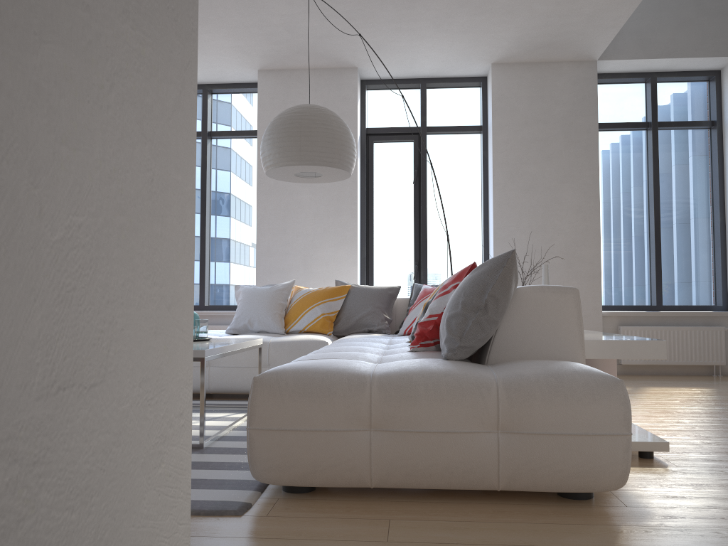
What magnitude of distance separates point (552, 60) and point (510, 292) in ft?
14.3

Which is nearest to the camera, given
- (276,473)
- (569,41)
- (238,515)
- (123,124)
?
(123,124)

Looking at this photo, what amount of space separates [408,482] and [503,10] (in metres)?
4.17

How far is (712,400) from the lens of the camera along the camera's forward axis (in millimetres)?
4319

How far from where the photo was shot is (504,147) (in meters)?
6.06

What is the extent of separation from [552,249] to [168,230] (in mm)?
5958

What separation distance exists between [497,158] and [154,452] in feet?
19.8

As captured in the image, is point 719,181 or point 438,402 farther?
point 719,181

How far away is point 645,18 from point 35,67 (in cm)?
687

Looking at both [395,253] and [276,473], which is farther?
[395,253]

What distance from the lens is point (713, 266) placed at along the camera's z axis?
6.30 m

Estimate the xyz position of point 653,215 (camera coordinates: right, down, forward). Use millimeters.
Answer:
(2877, -575, 6261)

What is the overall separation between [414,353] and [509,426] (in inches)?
29.4

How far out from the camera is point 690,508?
1993 millimetres

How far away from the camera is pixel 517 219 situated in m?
6.01

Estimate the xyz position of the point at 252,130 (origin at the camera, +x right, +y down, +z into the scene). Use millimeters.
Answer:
(-1177, -1508, 6669)

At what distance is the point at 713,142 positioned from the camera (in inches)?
249

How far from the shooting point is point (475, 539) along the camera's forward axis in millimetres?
1723

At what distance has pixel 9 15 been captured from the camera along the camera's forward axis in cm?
20

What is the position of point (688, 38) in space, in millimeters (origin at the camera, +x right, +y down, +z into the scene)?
(3080, -2230, 5984)

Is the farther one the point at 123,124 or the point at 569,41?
the point at 569,41

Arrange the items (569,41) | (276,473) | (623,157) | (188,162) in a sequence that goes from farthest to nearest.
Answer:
(623,157) → (569,41) → (276,473) → (188,162)

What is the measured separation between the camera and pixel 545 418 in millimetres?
2007
